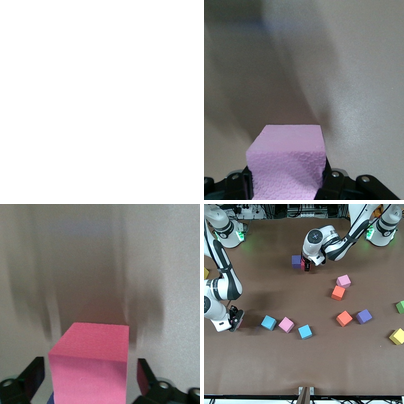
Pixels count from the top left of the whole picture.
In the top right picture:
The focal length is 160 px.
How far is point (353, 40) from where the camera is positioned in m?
0.160

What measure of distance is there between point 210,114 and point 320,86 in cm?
12.6

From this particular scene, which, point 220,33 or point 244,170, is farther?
point 220,33

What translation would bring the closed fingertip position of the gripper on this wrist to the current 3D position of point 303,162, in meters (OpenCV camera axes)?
(0.013, -0.015, -0.046)

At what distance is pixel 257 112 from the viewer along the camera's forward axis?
0.576ft

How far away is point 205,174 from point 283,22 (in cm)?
19.7

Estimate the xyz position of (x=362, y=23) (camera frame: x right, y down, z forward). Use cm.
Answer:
(5.6, -7.5, 15.7)

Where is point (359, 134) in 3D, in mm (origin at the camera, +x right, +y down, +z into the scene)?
(60, 38, 177)

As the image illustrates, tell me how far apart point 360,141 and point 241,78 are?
146 millimetres

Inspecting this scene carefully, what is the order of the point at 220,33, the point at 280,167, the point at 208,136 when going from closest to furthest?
the point at 280,167 → the point at 220,33 → the point at 208,136

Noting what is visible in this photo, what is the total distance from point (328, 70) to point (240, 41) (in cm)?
9.5

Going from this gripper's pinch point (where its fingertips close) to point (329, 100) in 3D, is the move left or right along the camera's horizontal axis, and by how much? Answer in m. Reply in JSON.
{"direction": "right", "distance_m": 0.041}

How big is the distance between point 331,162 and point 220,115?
13.5cm

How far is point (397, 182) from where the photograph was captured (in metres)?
0.186

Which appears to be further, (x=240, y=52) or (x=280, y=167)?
(x=240, y=52)

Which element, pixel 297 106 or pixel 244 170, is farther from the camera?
pixel 297 106

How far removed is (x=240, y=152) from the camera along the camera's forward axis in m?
0.185

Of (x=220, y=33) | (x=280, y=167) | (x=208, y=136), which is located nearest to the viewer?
(x=280, y=167)

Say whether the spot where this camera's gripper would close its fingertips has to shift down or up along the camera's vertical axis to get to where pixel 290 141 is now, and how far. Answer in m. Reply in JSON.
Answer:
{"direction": "up", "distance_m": 0.026}

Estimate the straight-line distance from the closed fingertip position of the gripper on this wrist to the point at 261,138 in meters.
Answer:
0.041

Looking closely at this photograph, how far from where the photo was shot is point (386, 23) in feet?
0.512

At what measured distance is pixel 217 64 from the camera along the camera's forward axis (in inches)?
6.60

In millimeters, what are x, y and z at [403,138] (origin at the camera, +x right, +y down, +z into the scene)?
(109, 42, 176)

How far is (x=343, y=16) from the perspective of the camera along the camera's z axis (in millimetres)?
156

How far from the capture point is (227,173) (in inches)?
7.47

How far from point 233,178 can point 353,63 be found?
14.5 cm

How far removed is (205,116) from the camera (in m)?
0.178
